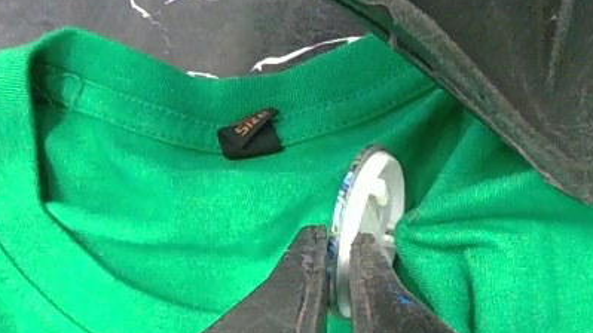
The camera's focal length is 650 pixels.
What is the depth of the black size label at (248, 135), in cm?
19.1
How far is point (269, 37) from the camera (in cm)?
20.4
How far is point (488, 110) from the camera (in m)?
0.122
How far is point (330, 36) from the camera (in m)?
0.201
